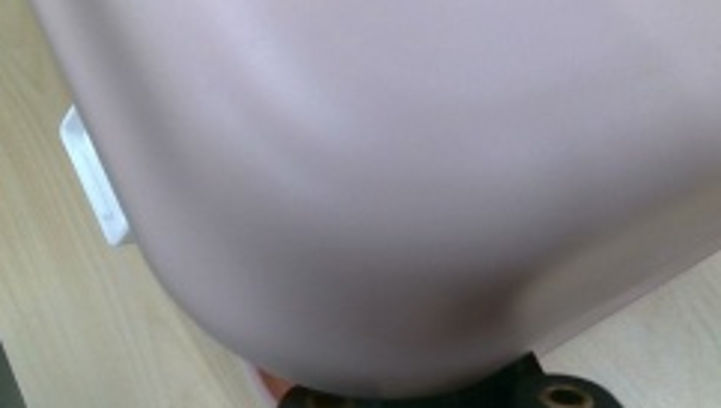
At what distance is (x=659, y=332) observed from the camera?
24.3 centimetres

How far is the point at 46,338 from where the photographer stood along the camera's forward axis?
293mm

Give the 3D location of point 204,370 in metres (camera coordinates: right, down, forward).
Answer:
(-0.068, 0.072, 0.273)

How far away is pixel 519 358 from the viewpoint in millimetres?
87

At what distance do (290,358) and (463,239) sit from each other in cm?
2.7

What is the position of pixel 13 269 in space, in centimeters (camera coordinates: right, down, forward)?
(-16.8, 3.2, 30.8)

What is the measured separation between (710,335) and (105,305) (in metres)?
0.253

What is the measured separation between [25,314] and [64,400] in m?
0.048

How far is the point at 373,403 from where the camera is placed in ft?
0.248

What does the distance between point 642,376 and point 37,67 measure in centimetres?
32.5

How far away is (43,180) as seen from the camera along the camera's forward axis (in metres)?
0.320

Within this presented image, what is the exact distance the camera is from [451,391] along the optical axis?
8.3 centimetres

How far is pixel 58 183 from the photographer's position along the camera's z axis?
0.318 metres

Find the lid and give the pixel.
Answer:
(421, 126)

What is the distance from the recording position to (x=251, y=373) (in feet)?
0.883

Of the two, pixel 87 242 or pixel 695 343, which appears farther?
pixel 87 242
